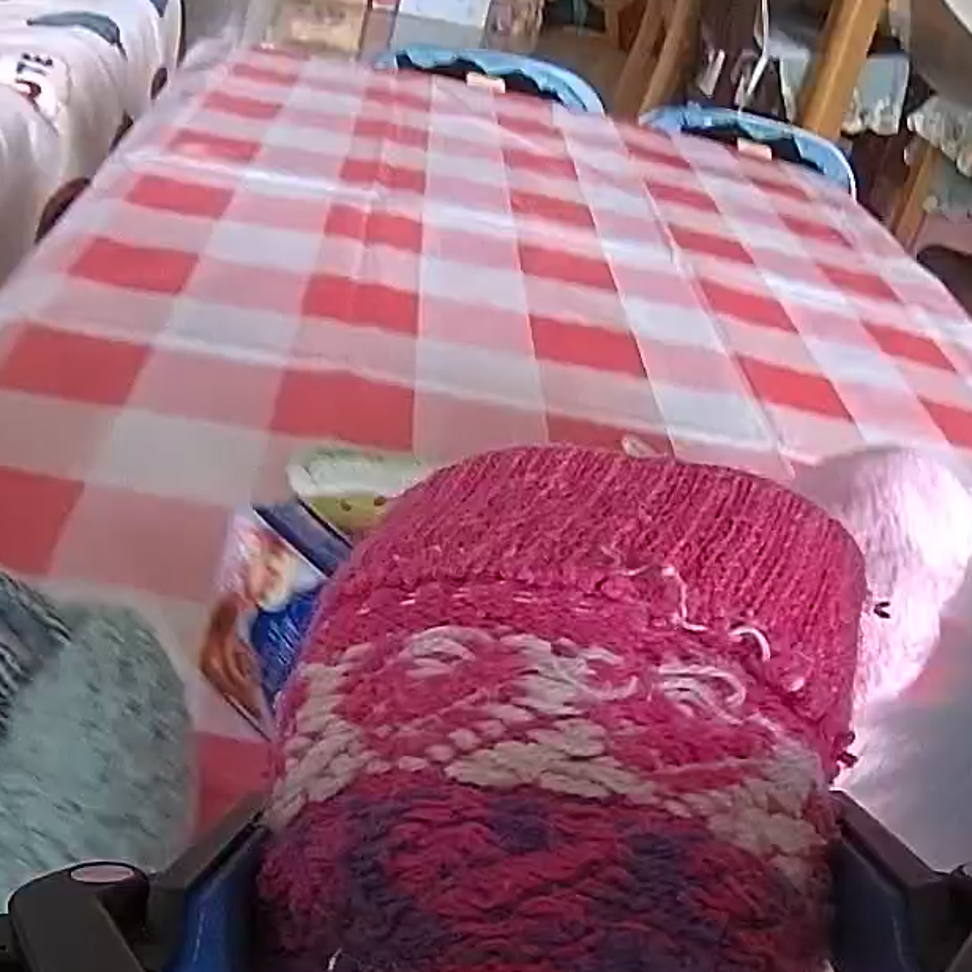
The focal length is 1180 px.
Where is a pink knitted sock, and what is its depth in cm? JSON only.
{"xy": [557, 777], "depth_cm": 10.9}
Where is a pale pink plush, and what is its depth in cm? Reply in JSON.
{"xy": [908, 516], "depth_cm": 32.8}
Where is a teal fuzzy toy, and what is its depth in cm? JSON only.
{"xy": [14, 747], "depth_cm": 20.1}
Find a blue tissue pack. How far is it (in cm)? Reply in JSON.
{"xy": [267, 606], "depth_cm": 27.6}
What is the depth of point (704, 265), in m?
0.70
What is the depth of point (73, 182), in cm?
105.4
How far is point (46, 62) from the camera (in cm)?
107.4
